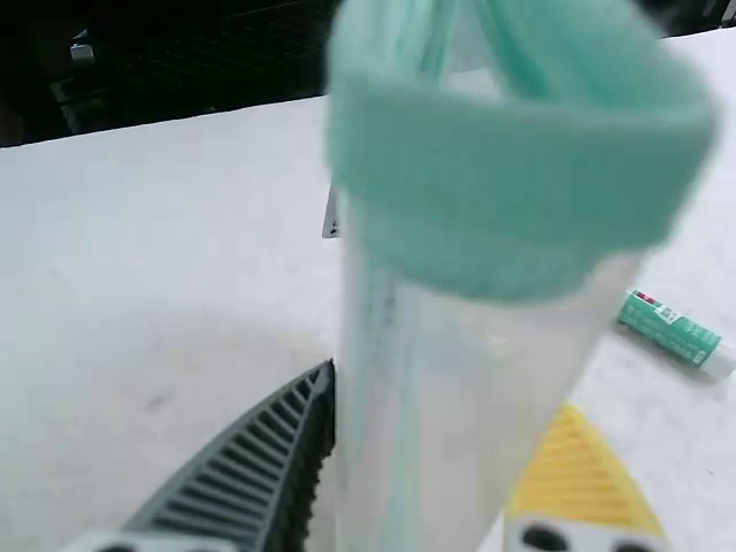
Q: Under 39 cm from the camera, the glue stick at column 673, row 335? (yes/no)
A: Yes.
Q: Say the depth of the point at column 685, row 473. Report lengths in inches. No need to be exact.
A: It's about 9 in away.
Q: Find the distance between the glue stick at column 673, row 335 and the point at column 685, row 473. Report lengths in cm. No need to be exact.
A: It's about 7 cm.
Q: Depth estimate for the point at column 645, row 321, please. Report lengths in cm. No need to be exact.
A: Roughly 28 cm.
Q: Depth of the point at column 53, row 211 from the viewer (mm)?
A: It's about 359 mm away.
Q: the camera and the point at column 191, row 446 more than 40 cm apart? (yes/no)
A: No.
